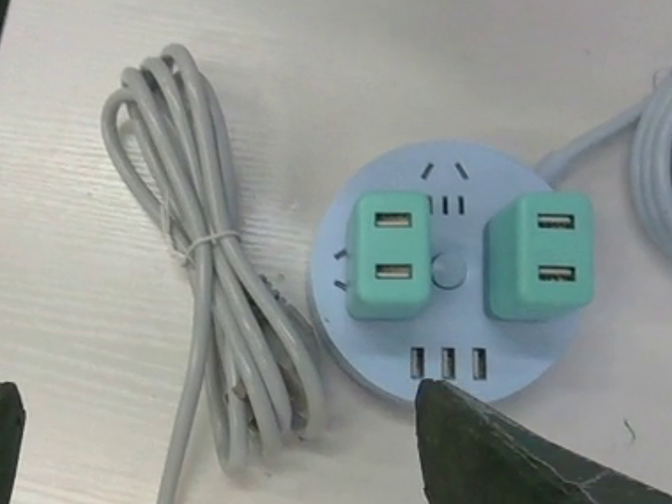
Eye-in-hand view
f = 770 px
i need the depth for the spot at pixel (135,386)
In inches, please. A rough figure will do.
13

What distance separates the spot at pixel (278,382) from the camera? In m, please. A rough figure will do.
0.29

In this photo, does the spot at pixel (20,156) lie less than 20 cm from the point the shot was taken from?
nope

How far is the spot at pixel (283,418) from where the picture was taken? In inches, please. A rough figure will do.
11

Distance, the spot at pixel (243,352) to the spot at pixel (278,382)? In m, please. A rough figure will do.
0.02

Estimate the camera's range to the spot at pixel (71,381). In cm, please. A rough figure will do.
32

